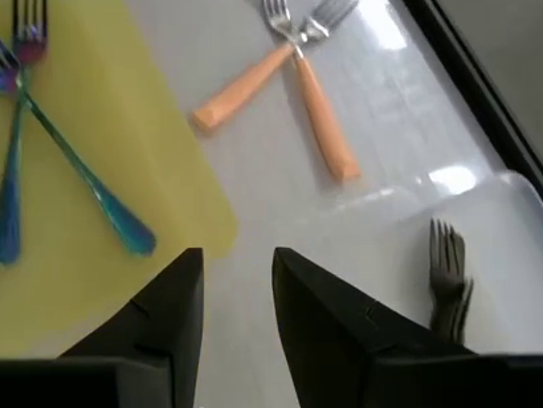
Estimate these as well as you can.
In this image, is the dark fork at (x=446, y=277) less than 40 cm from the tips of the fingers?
Yes
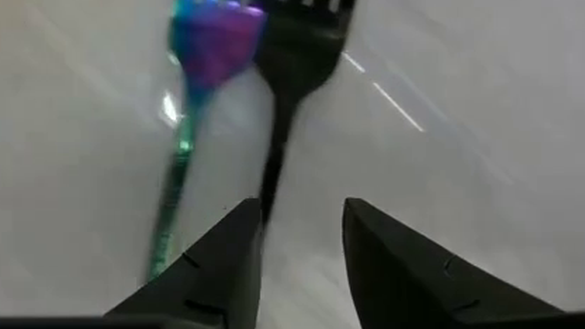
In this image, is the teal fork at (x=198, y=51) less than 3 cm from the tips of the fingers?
No
